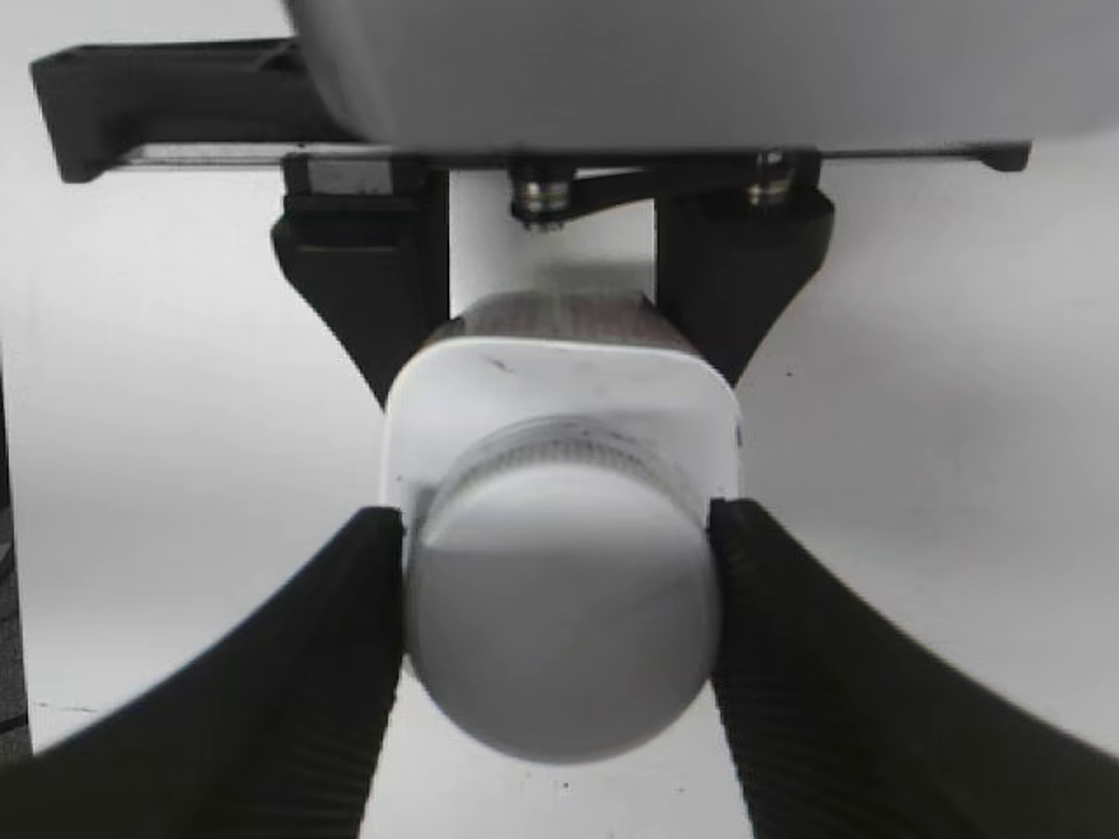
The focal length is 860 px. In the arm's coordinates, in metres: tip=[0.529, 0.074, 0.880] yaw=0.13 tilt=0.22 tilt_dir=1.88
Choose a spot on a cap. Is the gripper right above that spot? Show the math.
Cap: pixel (560, 596)
Going straight down, the gripper lands at: (555, 567)
Gap right in the image ≈ 0.002 m
Gap up in the image ≈ 0.004 m
Image right, in the arm's axes = (cos(yaw), sin(yaw)) = (cos(0.13), sin(0.13)) = (0.992, 0.130)
Image up, in the arm's axes = (-sin(yaw), cos(yaw)) = (-0.130, 0.992)
Move = gap right × image right + gap up × image up = 0.002 × (0.992, 0.130) + 0.004 × (-0.130, 0.992) = (0.001, 0.004) m
Target = tip + move = (0.529, 0.074) + (0.001, 0.004) = (0.530, 0.078) m
Length of the move = √(0.001² + 0.004²) = 0.004 m
Lined up (within 0.02 m)? 0.004 < 0.02, so yes
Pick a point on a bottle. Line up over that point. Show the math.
Bottle: pixel (560, 390)
Going straight down, the gripper lands at: (555, 567)
Gap right in the image ≈ 0.001 m
Gap up in the image ≈ 0.022 m
Image right, in the arm's axes = (cos(yaw), sin(yaw)) = (cos(0.13), sin(0.13)) = (0.992, 0.130)
Image up, in the arm's axes = (-sin(yaw), cos(yaw)) = (-0.130, 0.992)
Move = gap right × image right + gap up × image up = 0.001 × (0.992, 0.130) + 0.022 × (-0.130, 0.992) = (-0.002, 0.022) m
Target = tip + move = (0.529, 0.074) + (-0.002, 0.022) = (0.527, 0.096) m
Length of the move = √((-0.002)² + 0.022²) = 0.022 m
Lined up to begin with (within 0.02 m)? 0.022 ≥ 0.02, so no
